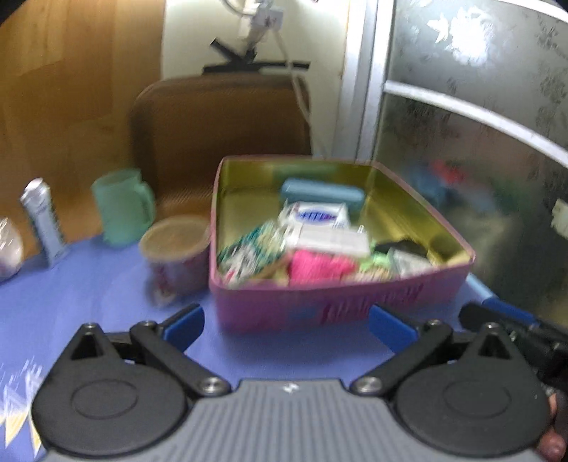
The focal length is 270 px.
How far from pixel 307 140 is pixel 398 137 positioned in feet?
0.685

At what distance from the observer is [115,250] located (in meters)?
0.325

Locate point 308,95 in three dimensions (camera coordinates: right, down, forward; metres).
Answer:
(0.038, -0.311, 0.497)

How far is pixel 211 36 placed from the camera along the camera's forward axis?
34.1cm

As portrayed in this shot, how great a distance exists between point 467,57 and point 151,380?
23.56 inches

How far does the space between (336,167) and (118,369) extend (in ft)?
1.560

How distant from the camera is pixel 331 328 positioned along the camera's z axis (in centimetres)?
25.2

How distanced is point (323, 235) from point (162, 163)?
0.974ft

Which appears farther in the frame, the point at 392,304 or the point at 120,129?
the point at 120,129

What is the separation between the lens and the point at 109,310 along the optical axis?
0.237m

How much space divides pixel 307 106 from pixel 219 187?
0.929 ft

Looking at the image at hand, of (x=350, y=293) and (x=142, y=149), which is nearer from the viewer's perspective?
(x=350, y=293)

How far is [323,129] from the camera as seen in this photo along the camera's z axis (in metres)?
0.597

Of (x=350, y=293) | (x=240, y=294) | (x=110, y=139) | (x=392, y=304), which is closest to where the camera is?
(x=240, y=294)

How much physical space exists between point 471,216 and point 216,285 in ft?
1.620

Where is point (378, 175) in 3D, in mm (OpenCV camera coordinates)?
(168, -129, 474)

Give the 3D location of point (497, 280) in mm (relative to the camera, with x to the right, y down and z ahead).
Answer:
(422, 76, 413)

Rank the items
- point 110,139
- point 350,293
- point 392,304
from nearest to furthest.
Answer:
1. point 350,293
2. point 392,304
3. point 110,139

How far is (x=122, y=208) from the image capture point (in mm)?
324

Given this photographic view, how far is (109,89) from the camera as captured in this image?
29.6 centimetres

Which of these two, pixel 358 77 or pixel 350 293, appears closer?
pixel 350 293

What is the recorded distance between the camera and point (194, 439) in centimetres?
4.0

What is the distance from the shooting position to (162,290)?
26.0 cm
